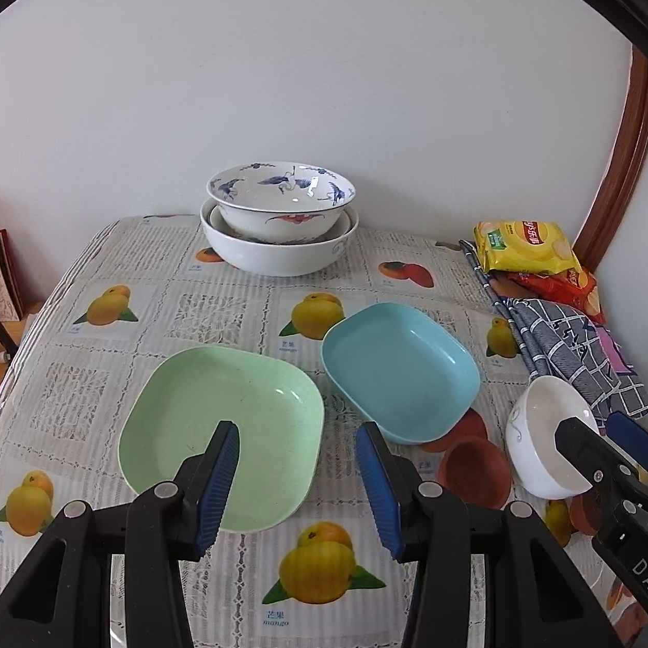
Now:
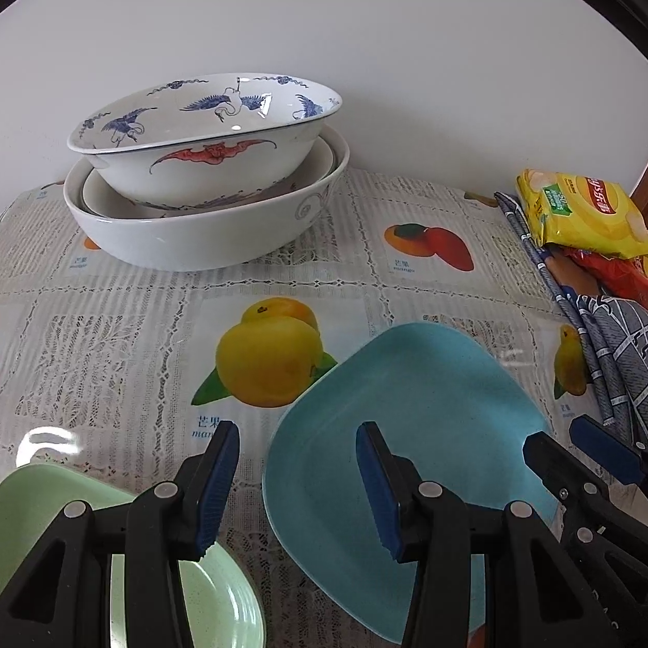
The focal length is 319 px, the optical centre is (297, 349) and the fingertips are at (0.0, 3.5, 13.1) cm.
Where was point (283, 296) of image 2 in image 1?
[323, 292]
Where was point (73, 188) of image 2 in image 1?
[205, 216]
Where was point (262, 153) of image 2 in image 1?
[317, 220]
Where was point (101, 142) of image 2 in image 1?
[219, 197]
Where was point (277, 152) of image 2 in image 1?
[324, 219]
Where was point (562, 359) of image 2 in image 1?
[493, 335]
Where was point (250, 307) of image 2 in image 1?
[307, 296]
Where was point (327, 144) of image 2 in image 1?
[346, 214]
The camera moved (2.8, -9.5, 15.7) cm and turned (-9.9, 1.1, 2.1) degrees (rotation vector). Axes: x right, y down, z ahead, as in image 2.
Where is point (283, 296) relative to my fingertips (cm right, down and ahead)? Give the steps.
Match in image 1: (323, 292)
Lens distortion: small
Corrected for the turn = (323, 292) rotated by (9.9, -1.1, -2.1) degrees = (315, 232)
Parallax in y = 232 - 296 = -64 px
Pixels from centre = 232 - 349 = -117 px
Depth = (focal length * move down - pixels from centre * move ahead) / parallax = (319 * (-9.5) - (-117) * 15.7) / (-64) = (-3030.5 - (-1836.9)) / (-64) = -1193.6 / (-64) = 18.6 cm
Right of the camera = (x - centre x) * depth / focal length = (283 - 297) * 18.6 / 319 = -0.8 cm
Down from the camera = (y - centre y) * depth / focal length = (296 - 349) * 18.6 / 319 = -3.1 cm
From the fingertips = (right, down, depth) - fingertips = (-0.8, -3.1, 18.6) - (0.0, 3.5, 13.1) = (-0.8, -6.6, 5.5) cm
Between the fingers? no
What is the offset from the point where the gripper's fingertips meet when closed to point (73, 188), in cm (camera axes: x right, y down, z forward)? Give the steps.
Match in image 1: (205, 216)
Lens distortion: too large to triangulate
Estimated depth ~ 14.6 cm
Right of the camera ~ -14.4 cm
Down from the camera ~ -10.4 cm
From the fingertips = (right, down, depth) - fingertips = (-14.4, -10.4, 14.6) - (0.0, 3.5, 13.1) = (-14.4, -13.9, 1.5) cm
Between the fingers? no
